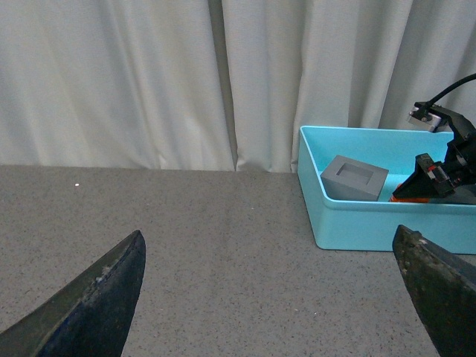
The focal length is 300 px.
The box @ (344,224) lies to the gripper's right.
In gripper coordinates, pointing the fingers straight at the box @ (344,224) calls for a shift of 14.0 cm to the right and 19.2 cm down.
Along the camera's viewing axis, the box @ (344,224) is 41.6 cm out.
